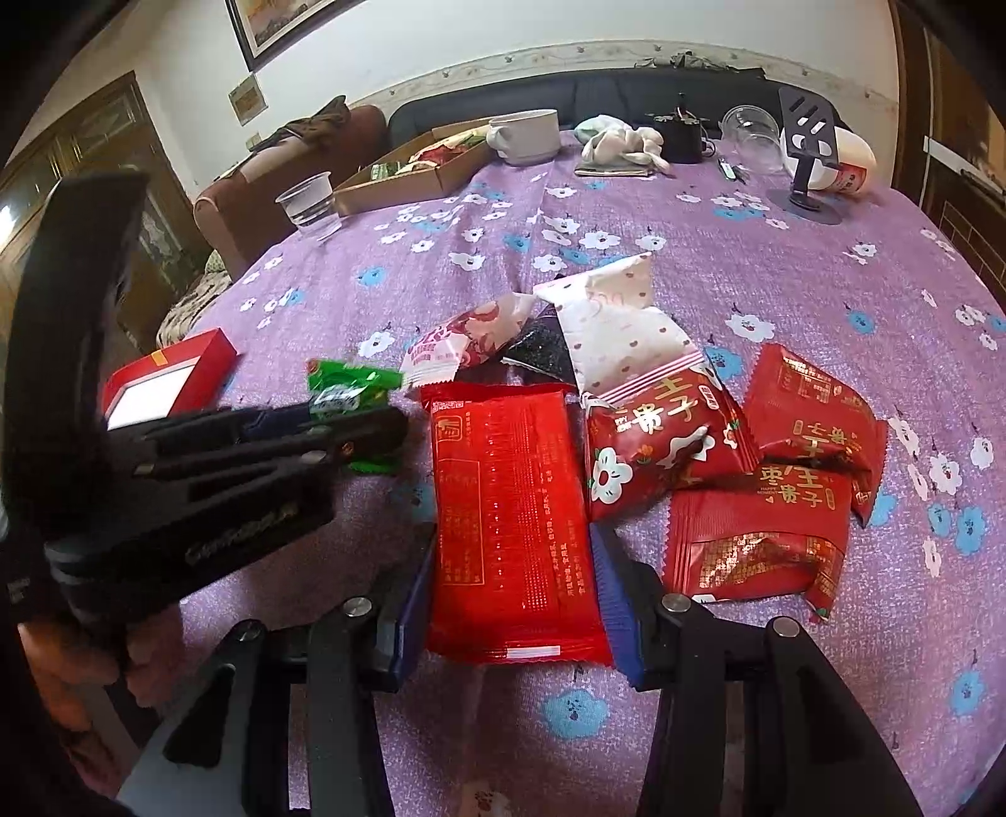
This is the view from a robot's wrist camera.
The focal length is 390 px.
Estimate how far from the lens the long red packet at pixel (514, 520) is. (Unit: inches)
4.5 inches

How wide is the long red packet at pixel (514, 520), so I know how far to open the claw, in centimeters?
4.6 centimeters

